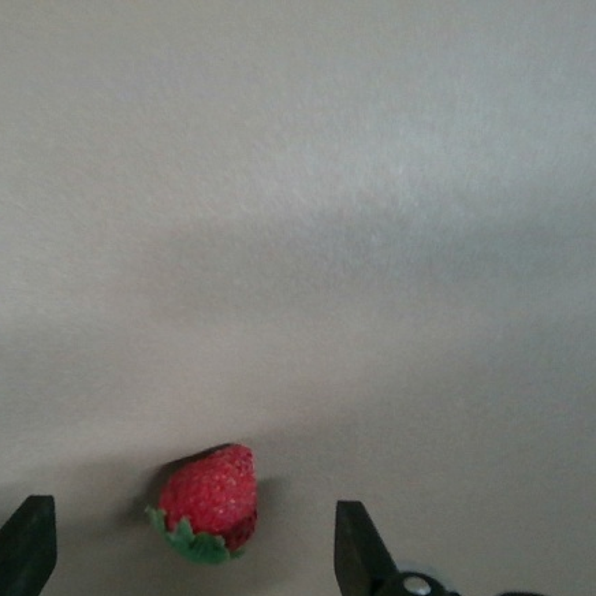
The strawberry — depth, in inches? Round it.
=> 6in
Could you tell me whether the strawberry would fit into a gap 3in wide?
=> Yes
